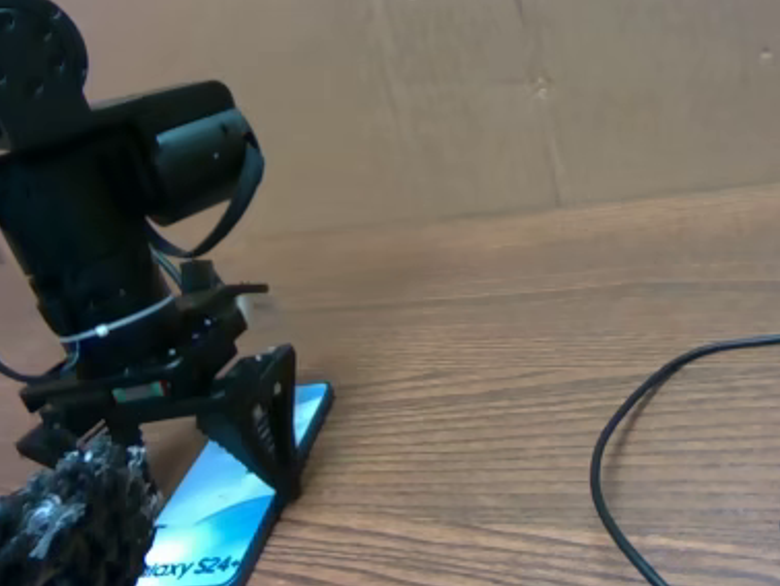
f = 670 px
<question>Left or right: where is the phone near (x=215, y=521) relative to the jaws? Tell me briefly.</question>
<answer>With respect to the fingers, the phone near (x=215, y=521) is located on the left.</answer>
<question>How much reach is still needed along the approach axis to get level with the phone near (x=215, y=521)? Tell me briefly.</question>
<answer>Along the tool axis, the phone near (x=215, y=521) sits beyond the tool tip by 19.6 centimetres.</answer>
